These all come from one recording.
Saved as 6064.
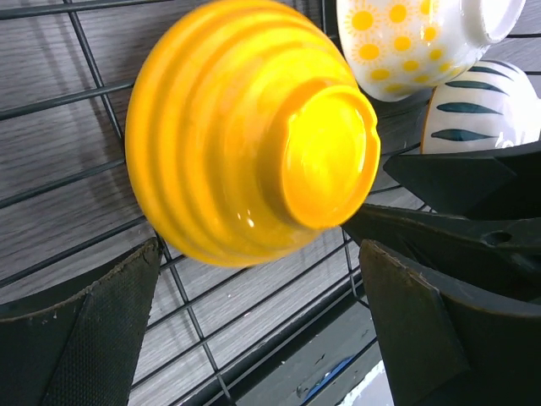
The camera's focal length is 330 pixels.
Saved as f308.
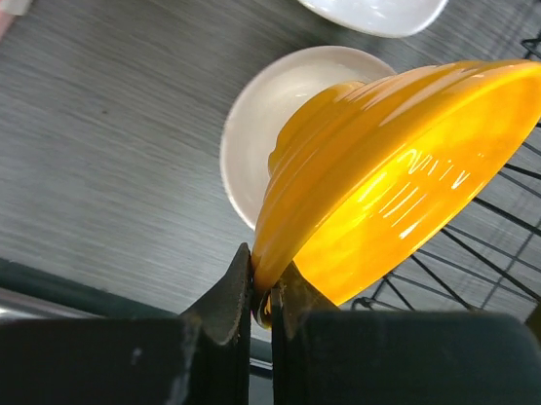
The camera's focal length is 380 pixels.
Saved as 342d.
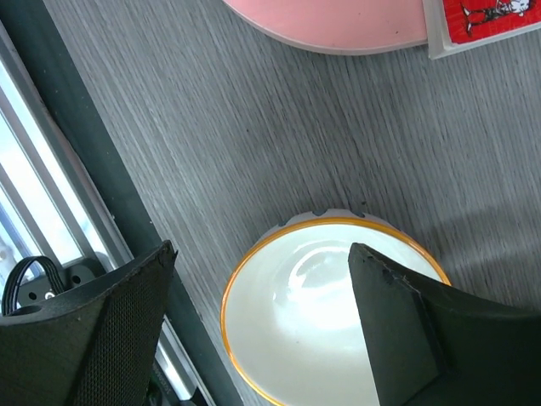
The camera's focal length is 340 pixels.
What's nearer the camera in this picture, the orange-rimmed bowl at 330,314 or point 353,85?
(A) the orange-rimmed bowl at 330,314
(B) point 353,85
(B) point 353,85
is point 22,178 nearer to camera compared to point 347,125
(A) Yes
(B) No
(B) No
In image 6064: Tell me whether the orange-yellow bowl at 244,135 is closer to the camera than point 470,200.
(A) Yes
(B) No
(A) Yes
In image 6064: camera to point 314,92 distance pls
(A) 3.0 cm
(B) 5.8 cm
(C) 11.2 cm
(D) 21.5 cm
(C) 11.2 cm
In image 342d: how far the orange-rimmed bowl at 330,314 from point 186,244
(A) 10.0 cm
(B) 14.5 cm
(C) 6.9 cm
(A) 10.0 cm
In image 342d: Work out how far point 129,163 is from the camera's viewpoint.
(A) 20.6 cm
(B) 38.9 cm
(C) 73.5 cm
(A) 20.6 cm
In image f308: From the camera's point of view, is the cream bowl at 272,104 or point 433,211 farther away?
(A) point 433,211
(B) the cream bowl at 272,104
(B) the cream bowl at 272,104
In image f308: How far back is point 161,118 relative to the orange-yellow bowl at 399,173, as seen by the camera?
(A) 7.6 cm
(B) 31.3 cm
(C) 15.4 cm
(A) 7.6 cm
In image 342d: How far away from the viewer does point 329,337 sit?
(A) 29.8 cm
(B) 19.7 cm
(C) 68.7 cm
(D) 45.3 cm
(B) 19.7 cm
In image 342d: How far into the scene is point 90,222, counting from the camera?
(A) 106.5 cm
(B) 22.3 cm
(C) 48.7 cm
(B) 22.3 cm
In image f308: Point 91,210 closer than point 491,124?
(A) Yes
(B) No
(B) No
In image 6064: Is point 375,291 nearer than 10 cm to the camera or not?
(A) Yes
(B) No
(B) No
